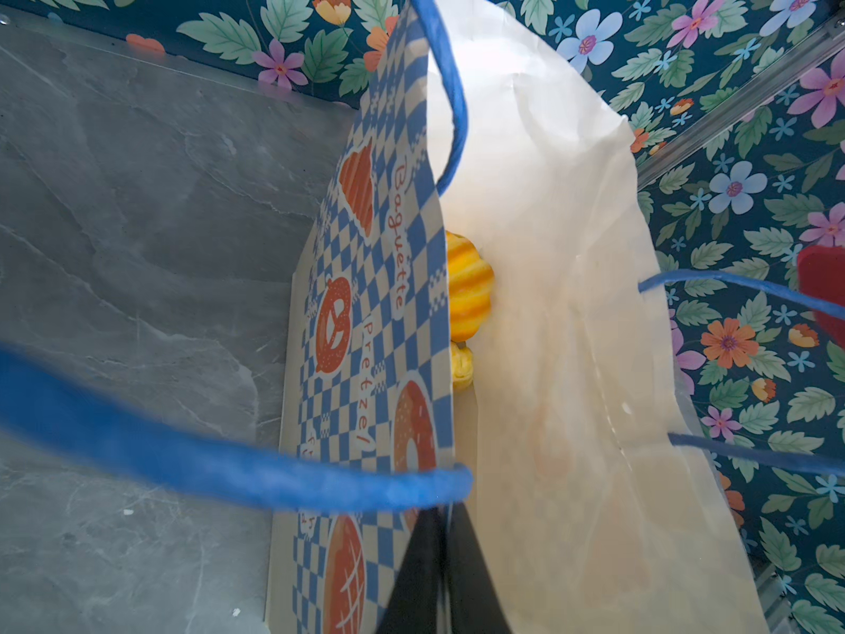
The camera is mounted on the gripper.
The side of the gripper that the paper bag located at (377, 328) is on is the left.
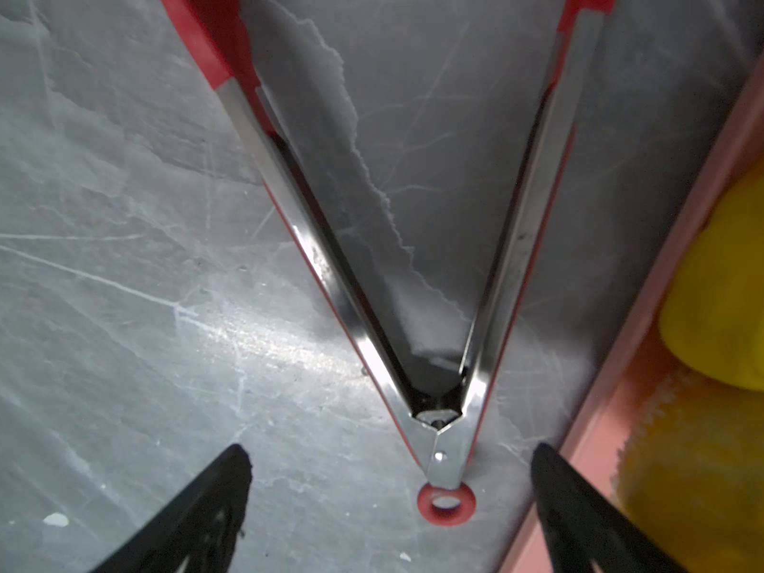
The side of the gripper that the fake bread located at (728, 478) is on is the right.
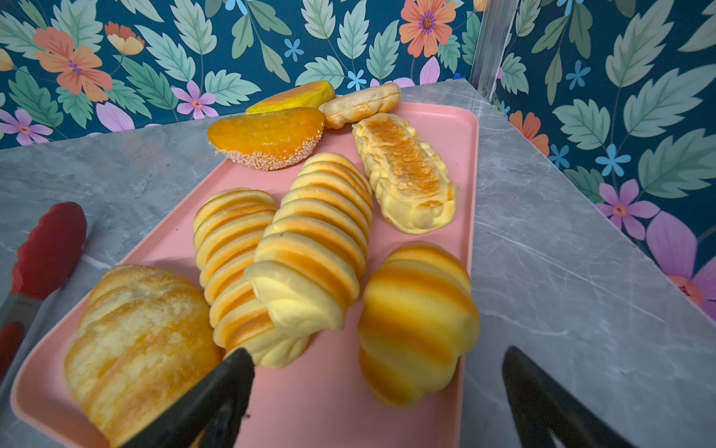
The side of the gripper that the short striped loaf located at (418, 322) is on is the right.
